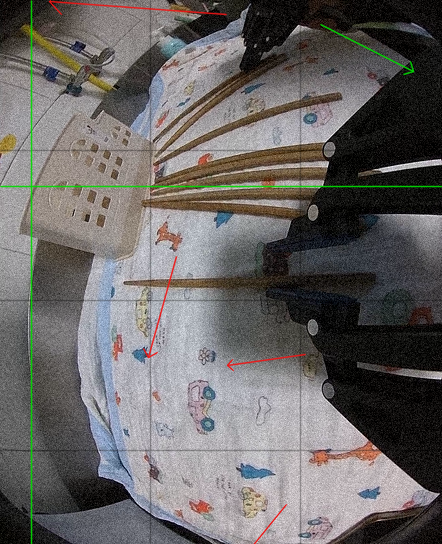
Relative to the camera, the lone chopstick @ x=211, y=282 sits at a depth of 15.9 cm.
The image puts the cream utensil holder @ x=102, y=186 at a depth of 19.7 cm.
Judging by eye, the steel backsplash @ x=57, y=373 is 20.7 cm from the camera.
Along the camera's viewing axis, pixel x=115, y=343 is 23.0 cm out.
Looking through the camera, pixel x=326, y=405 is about 9.2 cm away.
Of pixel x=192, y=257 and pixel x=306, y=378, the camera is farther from pixel x=192, y=257.
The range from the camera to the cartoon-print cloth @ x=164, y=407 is 16.4 cm.
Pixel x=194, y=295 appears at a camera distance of 16.7 cm.
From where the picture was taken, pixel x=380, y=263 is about 9.2 cm away.
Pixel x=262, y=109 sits 16.5 cm from the camera.
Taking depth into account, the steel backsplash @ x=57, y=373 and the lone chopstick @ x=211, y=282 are 27.1 cm apart.
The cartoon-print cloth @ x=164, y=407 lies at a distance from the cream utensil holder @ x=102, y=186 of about 24.2 cm.
